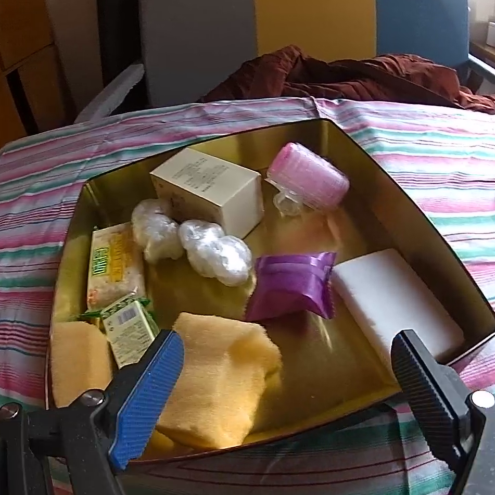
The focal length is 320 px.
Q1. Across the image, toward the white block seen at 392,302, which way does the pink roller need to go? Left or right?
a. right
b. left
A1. a. right

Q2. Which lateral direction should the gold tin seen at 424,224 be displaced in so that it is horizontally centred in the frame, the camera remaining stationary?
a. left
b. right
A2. a. left

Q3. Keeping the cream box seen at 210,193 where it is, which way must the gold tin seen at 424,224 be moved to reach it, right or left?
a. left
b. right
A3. a. left

